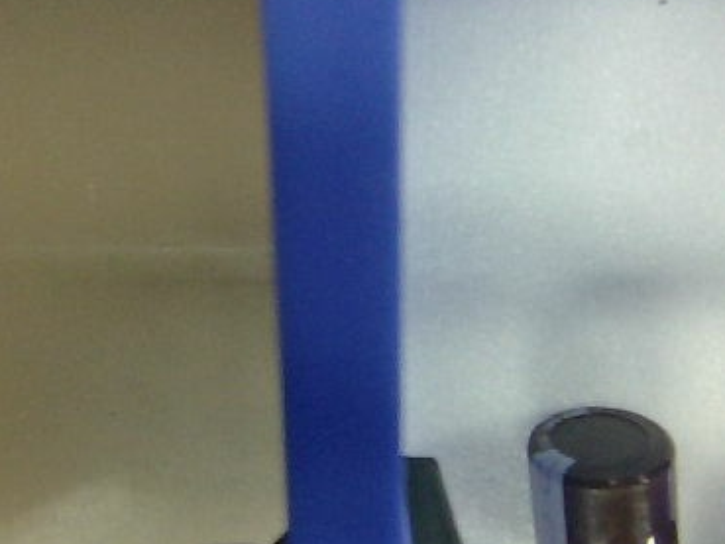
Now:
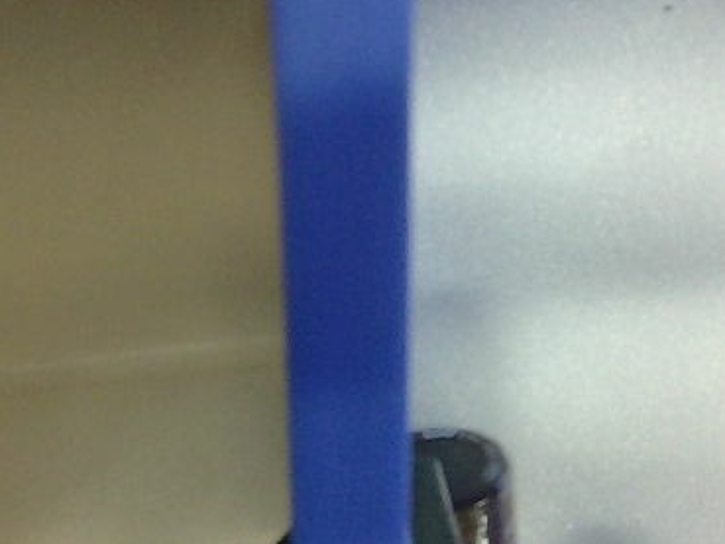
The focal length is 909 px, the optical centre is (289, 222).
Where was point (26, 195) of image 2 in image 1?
[181, 33]
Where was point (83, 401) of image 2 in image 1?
[212, 306]
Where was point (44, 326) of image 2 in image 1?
[178, 206]
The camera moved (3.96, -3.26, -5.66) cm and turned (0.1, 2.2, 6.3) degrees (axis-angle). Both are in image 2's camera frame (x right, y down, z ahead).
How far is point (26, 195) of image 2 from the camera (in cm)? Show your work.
Match in image 1: (181, 33)
Lens distortion: small
With the camera's turn undone = (181, 33) rotated by (-0.1, -2.2, -6.3) degrees = (125, 49)
Disparity in y = 49 - 195 = -146 px
Pixels from centre = 49 - 222 = -173 px
Depth = (focal length * move down - pixels from centre * move ahead) / disparity = (909 * (-3.26) - (-173) * (-5.66)) / (-146) = (-2963.34 - 979.18) / (-146) = -3942.52 / (-146) = 27.0 cm
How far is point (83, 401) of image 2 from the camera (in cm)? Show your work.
Match in image 1: (212, 306)
Lens distortion: small
With the camera's turn undone = (212, 306) rotated by (-0.1, -2.2, -6.3) degrees = (187, 318)
Disparity in x = 187 - 83 = 104 px
Pixels from centre = 187 - 289 = -102 px
Depth = (focal length * move right - pixels from centre * move ahead) / disparity = (909 * 3.96 - (-102) * (-5.66)) / 104 = (3599.64 - 577.32) / 104 = 3022.32 / 104 = 29.1 cm
